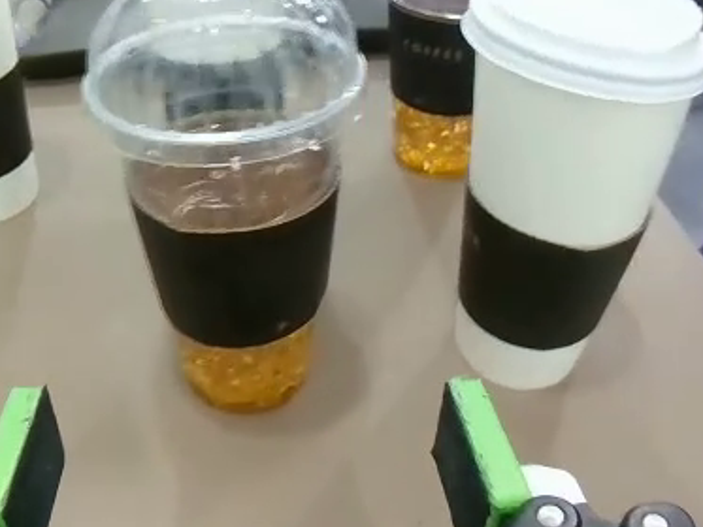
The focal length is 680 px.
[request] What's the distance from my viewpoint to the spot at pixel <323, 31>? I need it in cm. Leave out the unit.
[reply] 19
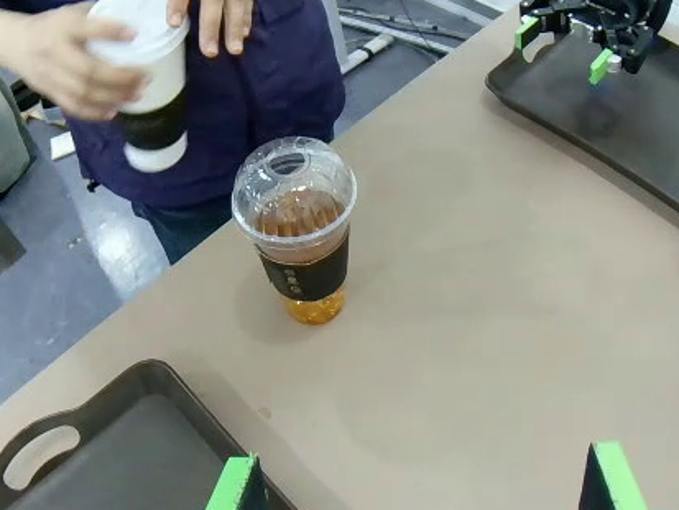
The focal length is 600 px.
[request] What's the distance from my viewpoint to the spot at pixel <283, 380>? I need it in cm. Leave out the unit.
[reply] 50
